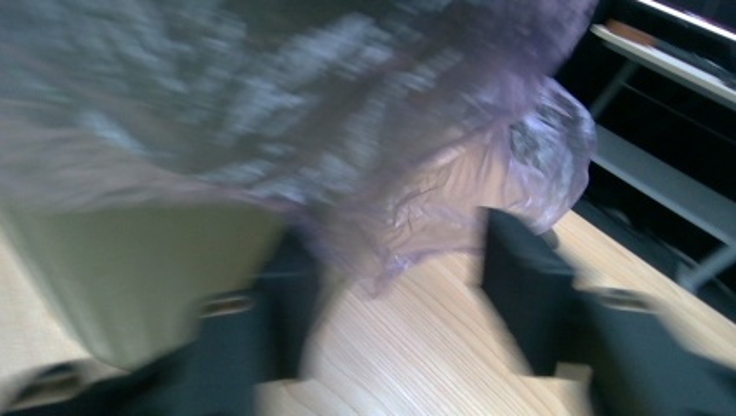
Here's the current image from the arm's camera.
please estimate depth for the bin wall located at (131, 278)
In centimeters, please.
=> 10.7cm.
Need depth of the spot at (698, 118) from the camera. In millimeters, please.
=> 1519mm.
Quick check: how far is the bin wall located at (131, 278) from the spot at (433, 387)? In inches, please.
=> 6.6in.
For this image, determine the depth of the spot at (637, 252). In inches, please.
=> 67.7in.
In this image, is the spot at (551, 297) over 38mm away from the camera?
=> Yep.
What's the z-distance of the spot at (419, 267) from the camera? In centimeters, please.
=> 27.9cm.
